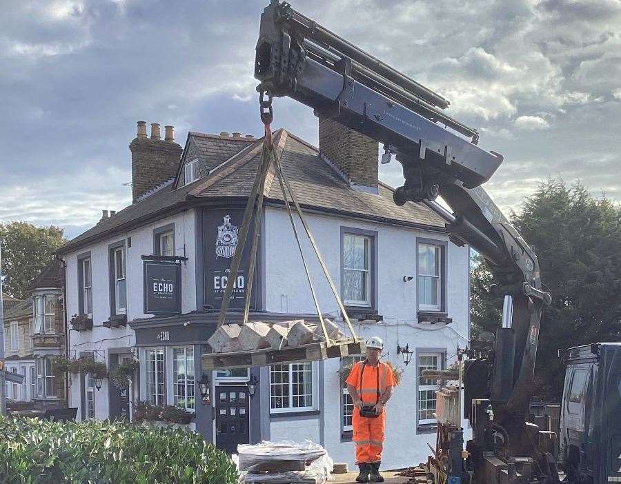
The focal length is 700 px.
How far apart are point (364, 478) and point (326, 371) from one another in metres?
9.39

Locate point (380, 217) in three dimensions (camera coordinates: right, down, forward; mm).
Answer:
(1753, -613, 17438)

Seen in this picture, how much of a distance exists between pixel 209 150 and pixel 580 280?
1346 cm

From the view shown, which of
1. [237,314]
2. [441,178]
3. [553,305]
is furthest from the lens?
[553,305]

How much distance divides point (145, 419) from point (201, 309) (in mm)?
3294

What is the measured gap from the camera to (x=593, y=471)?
6.90 meters

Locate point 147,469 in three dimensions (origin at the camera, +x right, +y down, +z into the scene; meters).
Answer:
(-1.06, 1.48, 4.52)

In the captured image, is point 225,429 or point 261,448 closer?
point 261,448

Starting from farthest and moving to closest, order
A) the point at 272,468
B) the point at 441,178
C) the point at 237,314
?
the point at 237,314, the point at 441,178, the point at 272,468

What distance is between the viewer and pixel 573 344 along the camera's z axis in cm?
2455

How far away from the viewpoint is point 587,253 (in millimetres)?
24594

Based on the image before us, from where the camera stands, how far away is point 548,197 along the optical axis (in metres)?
26.9

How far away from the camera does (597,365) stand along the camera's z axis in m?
7.16

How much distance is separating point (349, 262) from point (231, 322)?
3.63 metres

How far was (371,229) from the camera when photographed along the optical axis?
1767 cm

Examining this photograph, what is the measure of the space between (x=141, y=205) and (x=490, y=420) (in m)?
15.1

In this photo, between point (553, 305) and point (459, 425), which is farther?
point (553, 305)

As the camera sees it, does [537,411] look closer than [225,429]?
Yes

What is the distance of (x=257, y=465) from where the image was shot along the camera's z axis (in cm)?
691

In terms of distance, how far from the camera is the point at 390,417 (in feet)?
57.6

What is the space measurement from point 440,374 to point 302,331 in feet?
9.33

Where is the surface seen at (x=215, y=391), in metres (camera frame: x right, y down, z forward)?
(-2.10, 3.33, 15.45)

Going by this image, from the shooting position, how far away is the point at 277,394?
15875 mm
